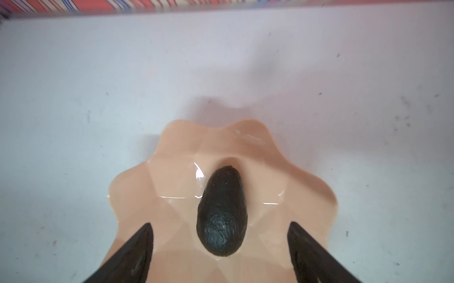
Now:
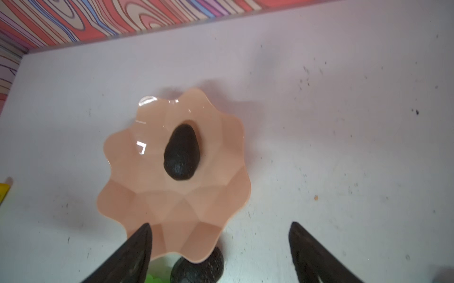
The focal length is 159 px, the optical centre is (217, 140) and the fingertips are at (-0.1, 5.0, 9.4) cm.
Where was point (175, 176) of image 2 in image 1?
[213, 249]
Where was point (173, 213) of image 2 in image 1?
out of view
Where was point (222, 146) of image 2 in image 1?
[283, 206]
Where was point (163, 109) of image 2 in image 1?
[198, 138]
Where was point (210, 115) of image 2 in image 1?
[269, 159]
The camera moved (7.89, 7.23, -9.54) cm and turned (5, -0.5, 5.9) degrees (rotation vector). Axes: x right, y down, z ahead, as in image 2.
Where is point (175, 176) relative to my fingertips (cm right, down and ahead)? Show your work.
Same point in image 1: (213, 249)
Lens distortion: small
With the camera's turn undone = (213, 249) rotated by (-5, 0.5, -5.9) degrees = (227, 270)
Parallax in y = 270 − 176 = 94 px
Pixels from centre = 270 − 140 = 130 px
Depth = (focal length × move down − pixels from centre × move ahead) ÷ parallax = (159 × 7.23 − 130 × (-9.54)) ÷ 94 = (1149.57 − (-1240.2)) ÷ 94 = 2389.77 ÷ 94 = 25.4 cm
Right of the camera ≈ -6.7 cm
Down from the camera ≈ 5.3 cm
From the fingertips = (right, down, depth) − fingertips = (-6.7, 5.3, 25.4) − (-0.1, 5.0, 9.4) = (-6.6, 0.3, 16.0) cm
Between the fingers? no
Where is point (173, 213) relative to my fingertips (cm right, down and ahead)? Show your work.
Same point in image 1: out of view, so can't triangulate
Depth by eye ≈ 27.3 cm
Right of the camera ≈ -7.6 cm
Down from the camera ≈ 11.7 cm
From the fingertips = (right, down, depth) − fingertips = (-7.6, 11.7, 27.3) − (-0.1, 5.0, 9.4) = (-7.5, 6.7, 17.9) cm
Between the fingers? no
